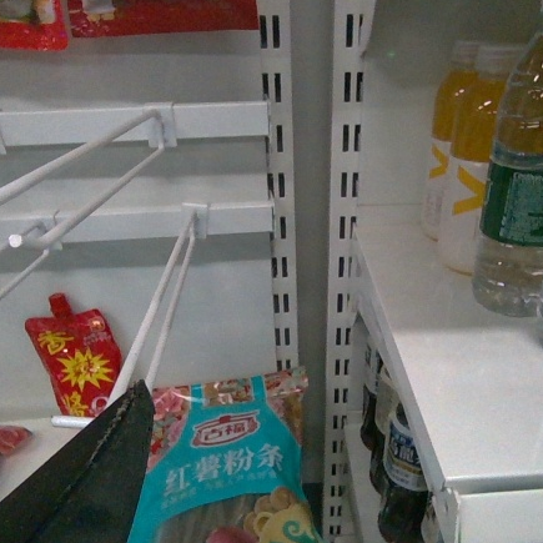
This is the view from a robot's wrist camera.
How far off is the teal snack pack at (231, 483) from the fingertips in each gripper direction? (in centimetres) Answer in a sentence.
Seen from the gripper's frame, the fingertips reach the teal snack pack at (231, 483) by moving 8.5 cm to the left, 34.2 cm down and 25.2 cm forward.

